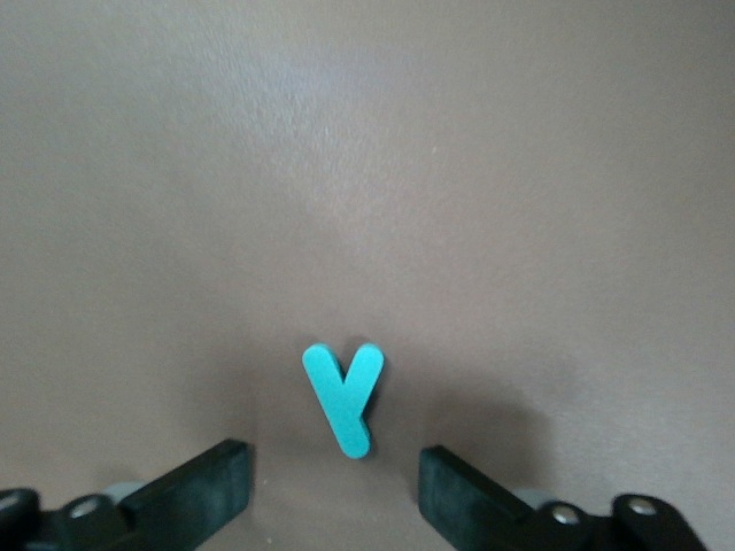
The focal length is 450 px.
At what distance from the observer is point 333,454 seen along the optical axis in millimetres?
137

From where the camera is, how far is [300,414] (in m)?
0.138

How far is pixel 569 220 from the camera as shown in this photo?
13.5 cm

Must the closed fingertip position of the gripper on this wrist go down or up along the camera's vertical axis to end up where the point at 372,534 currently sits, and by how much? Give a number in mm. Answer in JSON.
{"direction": "down", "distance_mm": 20}

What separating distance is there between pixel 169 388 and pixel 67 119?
0.093m

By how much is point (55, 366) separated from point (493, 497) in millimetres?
137

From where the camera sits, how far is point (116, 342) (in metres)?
0.140

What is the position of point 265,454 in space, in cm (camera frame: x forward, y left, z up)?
(13.8, 3.3, -5.5)

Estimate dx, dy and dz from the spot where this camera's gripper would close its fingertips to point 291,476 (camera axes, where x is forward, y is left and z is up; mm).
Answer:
(-26, 14, -2)

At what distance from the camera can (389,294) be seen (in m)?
0.137

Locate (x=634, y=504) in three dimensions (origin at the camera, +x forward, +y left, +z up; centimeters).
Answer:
(9.8, -5.9, -5.0)

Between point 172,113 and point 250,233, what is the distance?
0.046 meters

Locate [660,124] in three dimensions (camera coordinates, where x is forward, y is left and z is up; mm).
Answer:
(134, -89, 47)

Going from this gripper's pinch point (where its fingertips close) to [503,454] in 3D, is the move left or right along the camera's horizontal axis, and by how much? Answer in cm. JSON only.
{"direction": "right", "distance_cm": 5.1}

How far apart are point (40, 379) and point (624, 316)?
0.184 m

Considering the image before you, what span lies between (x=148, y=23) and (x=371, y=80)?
0.244 ft

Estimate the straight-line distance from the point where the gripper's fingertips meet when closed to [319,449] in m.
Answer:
0.028

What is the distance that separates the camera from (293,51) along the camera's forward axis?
13.9 centimetres

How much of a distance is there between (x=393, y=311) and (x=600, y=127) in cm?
8.5

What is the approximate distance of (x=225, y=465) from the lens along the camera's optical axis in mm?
131

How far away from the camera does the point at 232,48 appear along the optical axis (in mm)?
140

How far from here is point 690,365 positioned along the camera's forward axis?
0.133 m
